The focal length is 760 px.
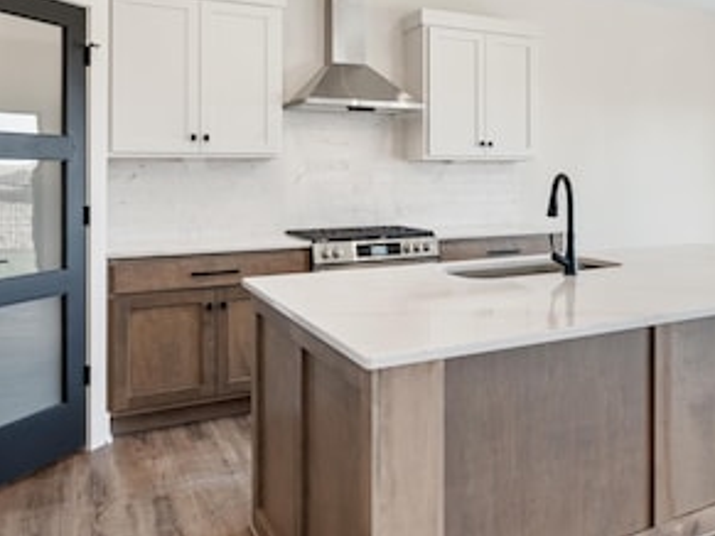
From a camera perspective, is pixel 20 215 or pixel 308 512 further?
pixel 20 215

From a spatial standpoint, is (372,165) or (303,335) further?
(372,165)

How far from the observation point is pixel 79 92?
11.8 feet

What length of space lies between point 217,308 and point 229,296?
84 millimetres

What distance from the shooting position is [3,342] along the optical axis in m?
3.44

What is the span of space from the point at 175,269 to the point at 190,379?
56 centimetres

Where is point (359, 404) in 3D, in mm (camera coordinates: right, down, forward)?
(17, 300, 1767)

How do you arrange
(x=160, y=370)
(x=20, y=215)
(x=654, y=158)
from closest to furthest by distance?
(x=20, y=215)
(x=160, y=370)
(x=654, y=158)

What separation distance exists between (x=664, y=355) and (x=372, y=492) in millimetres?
1152

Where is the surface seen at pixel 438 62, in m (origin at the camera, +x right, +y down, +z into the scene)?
(0.51, -1.29, 4.69)

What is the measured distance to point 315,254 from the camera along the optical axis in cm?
413

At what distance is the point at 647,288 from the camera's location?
2.22 metres

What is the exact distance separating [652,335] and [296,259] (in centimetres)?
226

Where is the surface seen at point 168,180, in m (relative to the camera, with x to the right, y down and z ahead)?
(-1.03, -0.51, 4.54)

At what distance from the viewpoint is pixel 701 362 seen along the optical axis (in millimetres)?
2422

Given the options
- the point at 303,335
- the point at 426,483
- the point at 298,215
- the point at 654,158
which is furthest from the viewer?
the point at 654,158

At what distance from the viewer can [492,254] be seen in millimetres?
4686

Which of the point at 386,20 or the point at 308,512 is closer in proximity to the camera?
the point at 308,512

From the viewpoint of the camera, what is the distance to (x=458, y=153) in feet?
15.8

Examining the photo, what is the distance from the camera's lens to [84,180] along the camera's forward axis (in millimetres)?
3684

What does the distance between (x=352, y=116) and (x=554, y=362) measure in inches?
118

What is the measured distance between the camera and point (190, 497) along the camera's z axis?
327 centimetres

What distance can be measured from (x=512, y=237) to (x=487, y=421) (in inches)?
106
